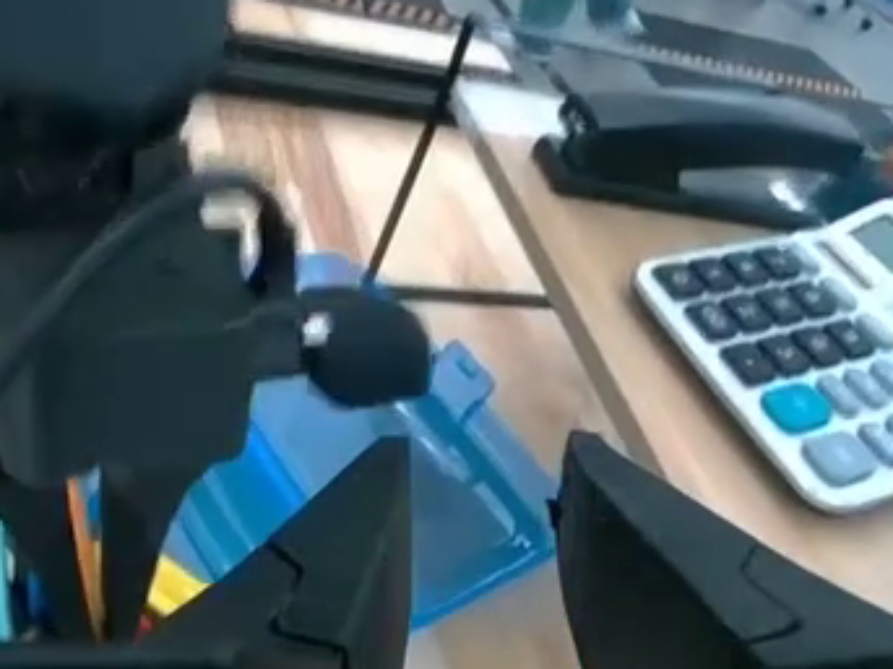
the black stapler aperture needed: 5.7 centimetres
